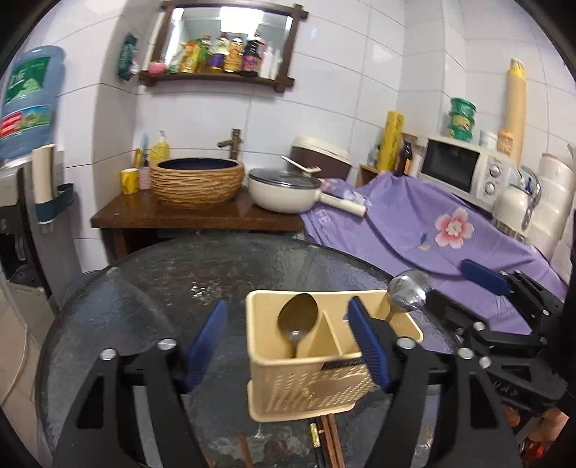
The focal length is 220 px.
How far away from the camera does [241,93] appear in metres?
0.889

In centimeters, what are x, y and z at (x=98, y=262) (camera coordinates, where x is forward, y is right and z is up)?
(67.3, -79.4, -8.6)

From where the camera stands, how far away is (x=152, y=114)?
803mm

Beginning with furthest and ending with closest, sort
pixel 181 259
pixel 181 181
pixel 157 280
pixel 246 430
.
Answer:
pixel 181 181
pixel 181 259
pixel 157 280
pixel 246 430

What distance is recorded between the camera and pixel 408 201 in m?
0.854

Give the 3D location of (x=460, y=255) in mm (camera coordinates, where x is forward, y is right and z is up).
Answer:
(581, 588, -46)

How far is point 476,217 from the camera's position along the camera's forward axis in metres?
0.565

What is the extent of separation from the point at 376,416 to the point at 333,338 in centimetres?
17.4

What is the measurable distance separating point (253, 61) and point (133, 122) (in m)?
0.646

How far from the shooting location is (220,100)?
879 millimetres

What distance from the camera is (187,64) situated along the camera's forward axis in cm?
67.3

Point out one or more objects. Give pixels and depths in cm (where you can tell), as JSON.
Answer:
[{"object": "bronze spoon", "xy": [297, 319], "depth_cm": 19.0}, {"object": "glass table", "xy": [162, 288]}]

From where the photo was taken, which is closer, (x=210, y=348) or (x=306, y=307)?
(x=210, y=348)

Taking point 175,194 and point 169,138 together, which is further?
point 169,138

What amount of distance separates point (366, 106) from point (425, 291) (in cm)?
128.1

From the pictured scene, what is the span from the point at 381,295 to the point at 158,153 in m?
1.058

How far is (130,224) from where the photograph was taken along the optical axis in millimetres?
604

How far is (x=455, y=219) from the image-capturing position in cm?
64.3
